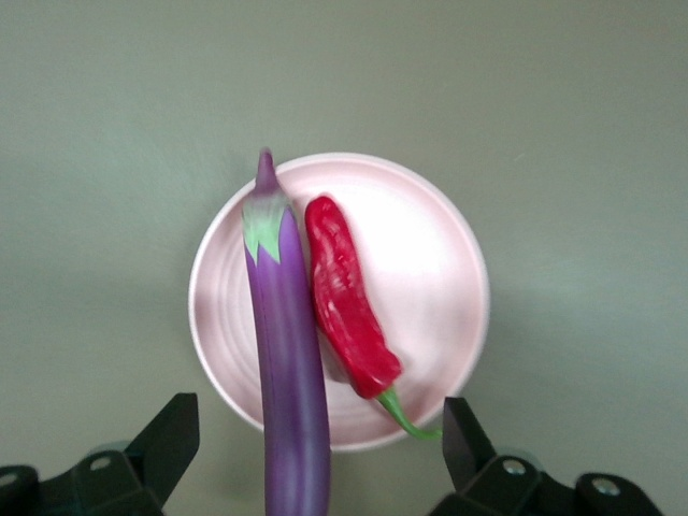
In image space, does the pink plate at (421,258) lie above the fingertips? yes
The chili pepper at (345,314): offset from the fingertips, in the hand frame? 0.9cm to the right / 1.9cm up / 10.9cm forward
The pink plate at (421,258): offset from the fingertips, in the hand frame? 6.3cm to the right / 5.3cm up / 13.8cm forward
